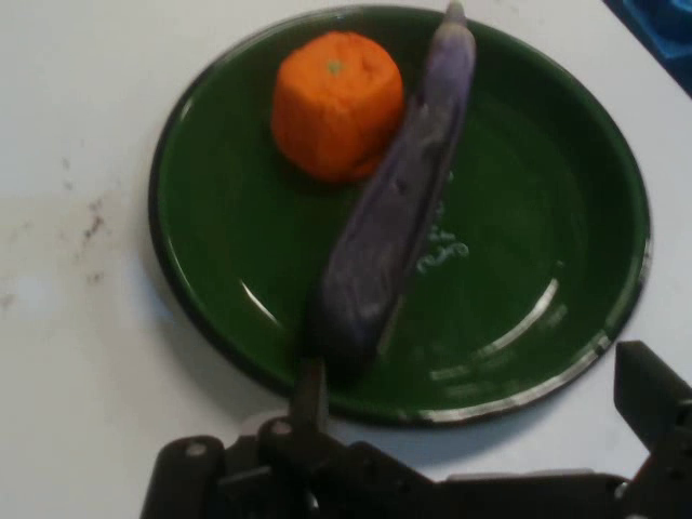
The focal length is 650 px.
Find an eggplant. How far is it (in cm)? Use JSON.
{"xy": [395, 216], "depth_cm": 26.9}
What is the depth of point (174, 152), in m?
0.299
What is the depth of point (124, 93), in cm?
34.1
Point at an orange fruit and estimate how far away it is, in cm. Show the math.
Location: (336, 103)
Edges: (299, 168), (370, 39)
Span in the image = sqrt((370 - 299)^2 + (168 - 39)^2) = 147 px
Physical span: about 6.7 cm
Distance = focal length * physical span / span in the image = 650 * 6.7 / 147 = 29.6 cm
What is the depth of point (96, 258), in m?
0.294
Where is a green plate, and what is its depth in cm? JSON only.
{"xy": [541, 216], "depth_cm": 32.4}
